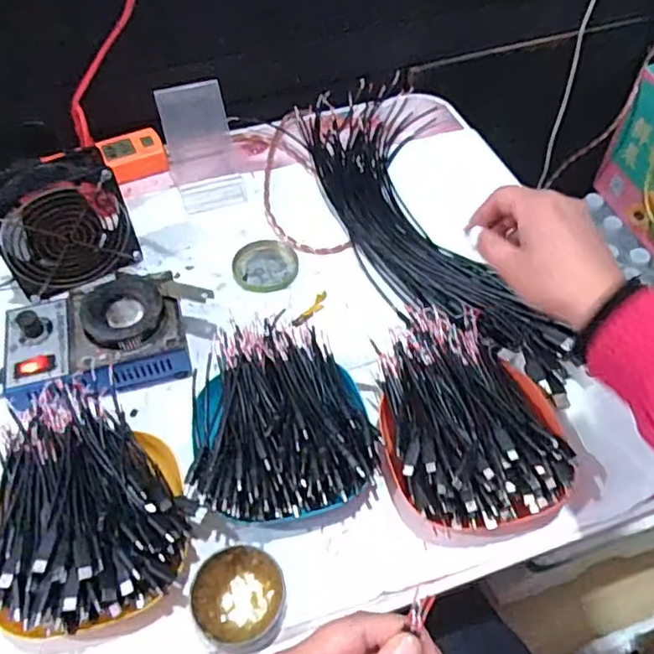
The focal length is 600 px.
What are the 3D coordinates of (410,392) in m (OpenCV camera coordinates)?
(0.066, 0.052, 0.475)

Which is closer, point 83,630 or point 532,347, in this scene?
point 83,630

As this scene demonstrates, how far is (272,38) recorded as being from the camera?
0.781 m

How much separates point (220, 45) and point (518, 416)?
60.4cm

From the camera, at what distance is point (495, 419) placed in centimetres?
44.3

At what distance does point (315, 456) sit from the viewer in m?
0.435

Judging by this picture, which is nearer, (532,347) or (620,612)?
(532,347)

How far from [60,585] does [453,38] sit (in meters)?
0.802

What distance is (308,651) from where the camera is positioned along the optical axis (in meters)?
0.270

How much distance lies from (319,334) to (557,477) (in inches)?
8.75

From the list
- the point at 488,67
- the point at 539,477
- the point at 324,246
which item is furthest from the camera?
the point at 488,67

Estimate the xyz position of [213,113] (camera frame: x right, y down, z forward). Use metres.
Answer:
(-0.128, -0.240, 0.671)

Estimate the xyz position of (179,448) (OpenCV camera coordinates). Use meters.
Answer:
(-0.130, 0.108, 0.527)

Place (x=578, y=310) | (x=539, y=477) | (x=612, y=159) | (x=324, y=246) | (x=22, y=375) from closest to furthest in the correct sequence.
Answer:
(x=578, y=310) → (x=539, y=477) → (x=22, y=375) → (x=324, y=246) → (x=612, y=159)

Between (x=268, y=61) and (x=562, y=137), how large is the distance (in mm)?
492

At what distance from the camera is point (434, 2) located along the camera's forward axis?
0.803m

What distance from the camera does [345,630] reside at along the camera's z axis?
0.905 feet

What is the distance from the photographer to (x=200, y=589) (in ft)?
1.332

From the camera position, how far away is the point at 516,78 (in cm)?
87.3

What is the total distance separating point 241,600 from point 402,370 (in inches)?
8.29

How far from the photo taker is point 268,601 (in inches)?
16.55

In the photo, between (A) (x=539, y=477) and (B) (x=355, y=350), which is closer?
(A) (x=539, y=477)

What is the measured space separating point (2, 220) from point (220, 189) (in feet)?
0.801
